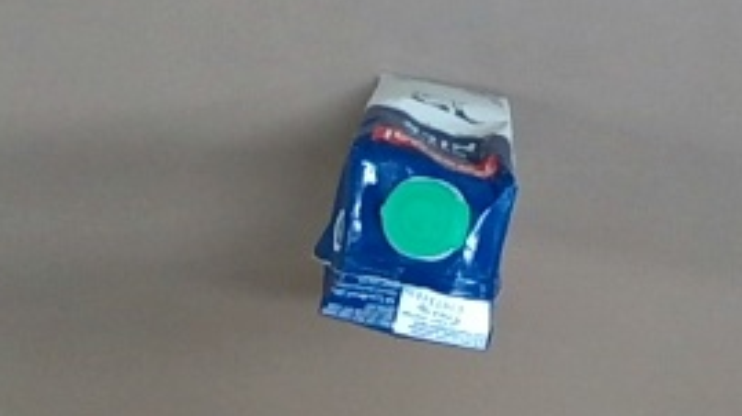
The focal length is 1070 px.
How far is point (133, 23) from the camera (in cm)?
61.4
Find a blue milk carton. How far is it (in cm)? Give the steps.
Position in the image: (415, 235)
Edges: (336, 194), (507, 225)
Apparent size = √((507 − 336)² + (225 − 194)²) = 174 px
Real size ≈ 7.0 cm
Depth = focal length × real size ÷ apparent size = 1070 × 7.0 ÷ 174 = 43.0 cm
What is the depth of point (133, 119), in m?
0.621
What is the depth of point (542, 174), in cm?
62.3
